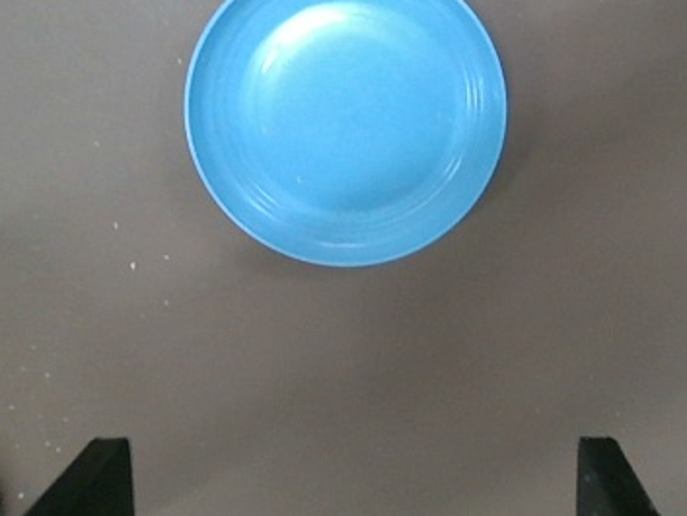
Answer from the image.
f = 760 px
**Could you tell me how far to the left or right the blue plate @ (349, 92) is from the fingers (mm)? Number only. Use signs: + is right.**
-26

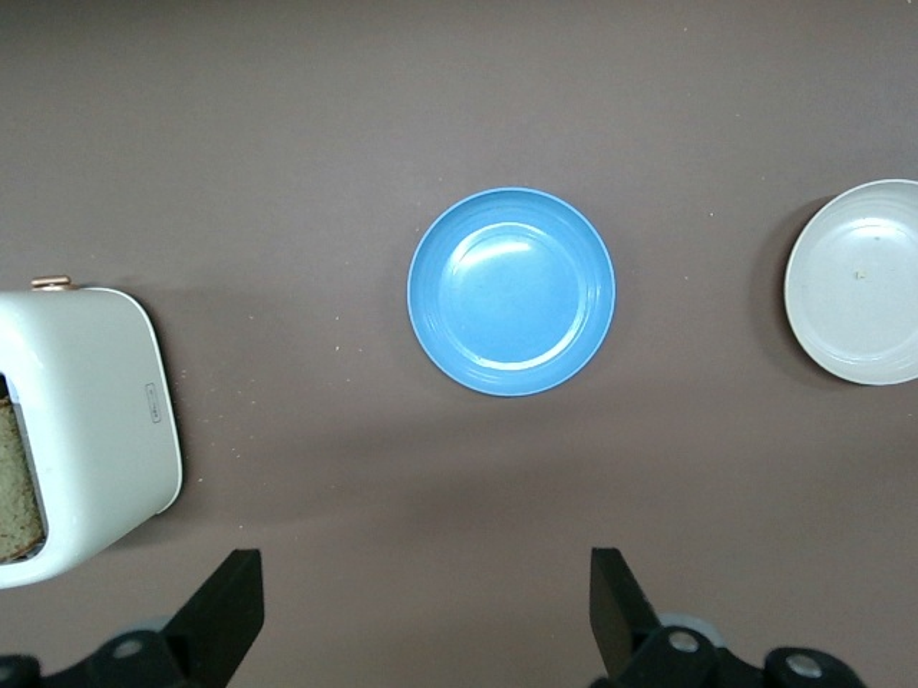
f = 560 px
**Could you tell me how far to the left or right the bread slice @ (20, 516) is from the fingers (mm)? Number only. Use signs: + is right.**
-312

